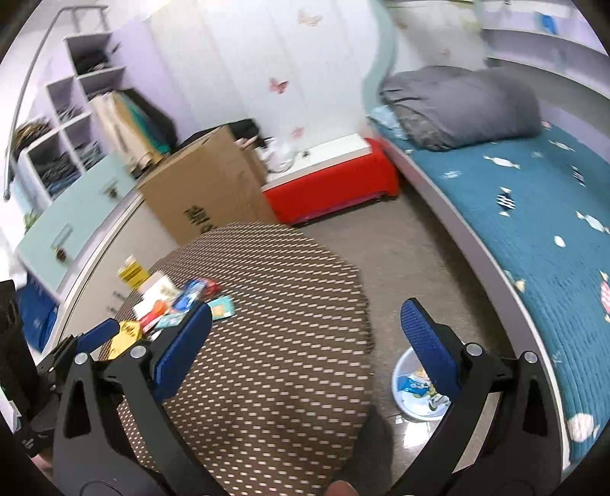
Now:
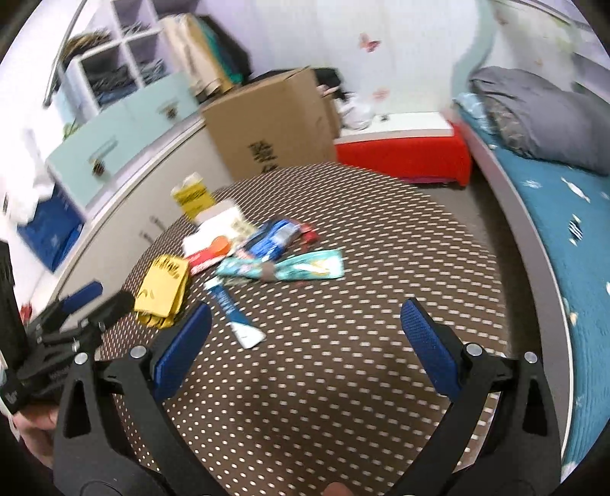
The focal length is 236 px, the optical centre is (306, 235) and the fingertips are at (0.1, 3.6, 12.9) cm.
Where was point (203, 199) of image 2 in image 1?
[140, 275]
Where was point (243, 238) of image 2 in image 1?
[171, 299]
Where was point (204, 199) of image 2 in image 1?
[141, 275]
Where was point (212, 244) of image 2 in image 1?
[154, 307]
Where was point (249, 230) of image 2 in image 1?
[174, 292]
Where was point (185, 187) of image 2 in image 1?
[126, 267]
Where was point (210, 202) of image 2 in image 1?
[146, 276]
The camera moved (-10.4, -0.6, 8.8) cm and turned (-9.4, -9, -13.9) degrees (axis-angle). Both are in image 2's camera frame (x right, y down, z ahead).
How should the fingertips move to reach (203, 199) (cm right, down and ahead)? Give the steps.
In image 1: (140, 275)
Lens distortion: too large to triangulate
Estimated depth ≈ 31.7 cm
Right of the camera ≈ -15.1 cm
Down from the camera ≈ -5.2 cm
From the fingertips = (right, down, depth) - fingertips = (-15.1, -5.2, 31.7) - (0.1, 3.6, 12.9) = (-15.2, -8.8, 18.8) cm
Between the fingers? no
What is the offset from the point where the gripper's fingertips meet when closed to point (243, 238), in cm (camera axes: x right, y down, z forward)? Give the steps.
In image 1: (171, 299)
Lens distortion: too large to triangulate
Estimated depth ≈ 29.9 cm
Right of the camera ≈ -8.3 cm
Down from the camera ≈ 0.4 cm
From the fingertips = (right, down, depth) - fingertips = (-8.3, 0.4, 29.9) - (0.1, 3.6, 12.9) = (-8.4, -3.2, 17.0) cm
Between the fingers? no
